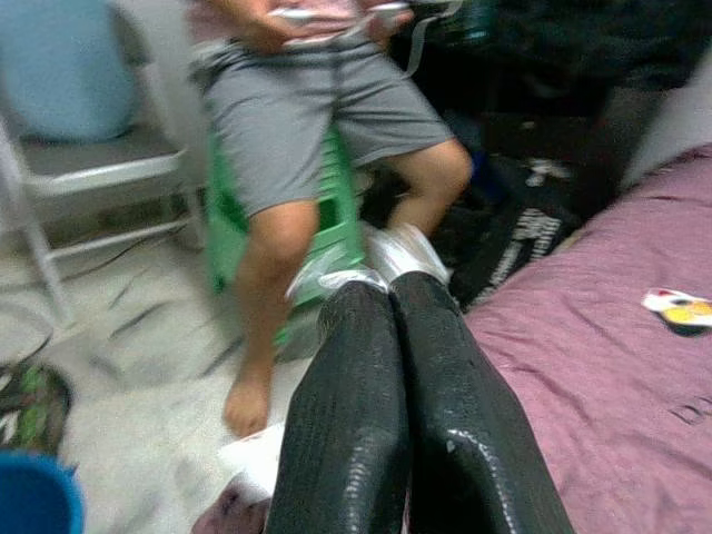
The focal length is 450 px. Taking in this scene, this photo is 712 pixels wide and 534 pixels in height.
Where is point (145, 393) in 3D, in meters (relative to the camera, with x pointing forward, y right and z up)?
(1.012, -0.470, -0.286)

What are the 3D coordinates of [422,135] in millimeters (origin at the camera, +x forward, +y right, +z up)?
(942, 137, 269)

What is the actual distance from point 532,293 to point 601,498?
12.78 inches

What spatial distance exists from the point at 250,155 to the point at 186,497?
2.099 ft

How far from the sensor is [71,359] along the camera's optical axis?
3.496ft

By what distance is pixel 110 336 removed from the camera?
44.80 inches

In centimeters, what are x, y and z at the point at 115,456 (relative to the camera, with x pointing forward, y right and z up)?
(89.4, -47.4, -37.8)

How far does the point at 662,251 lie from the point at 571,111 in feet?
1.295

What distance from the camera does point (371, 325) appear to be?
2.89 inches

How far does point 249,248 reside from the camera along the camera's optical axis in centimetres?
80.2

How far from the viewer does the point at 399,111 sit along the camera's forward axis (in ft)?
3.091

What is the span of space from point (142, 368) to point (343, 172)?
654 mm

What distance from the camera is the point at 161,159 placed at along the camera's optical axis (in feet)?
3.614

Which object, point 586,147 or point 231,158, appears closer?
point 231,158

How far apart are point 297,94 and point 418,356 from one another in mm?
843

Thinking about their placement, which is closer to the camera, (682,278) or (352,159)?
(682,278)

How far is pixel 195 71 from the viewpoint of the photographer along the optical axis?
872 mm

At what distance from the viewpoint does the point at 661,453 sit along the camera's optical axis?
44.4cm

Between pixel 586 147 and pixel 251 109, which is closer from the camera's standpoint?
pixel 251 109

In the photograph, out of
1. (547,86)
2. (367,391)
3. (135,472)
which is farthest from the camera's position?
(547,86)

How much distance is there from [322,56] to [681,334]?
75.0cm

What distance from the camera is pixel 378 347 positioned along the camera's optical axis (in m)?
0.068

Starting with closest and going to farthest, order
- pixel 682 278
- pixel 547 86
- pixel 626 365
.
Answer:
1. pixel 626 365
2. pixel 682 278
3. pixel 547 86
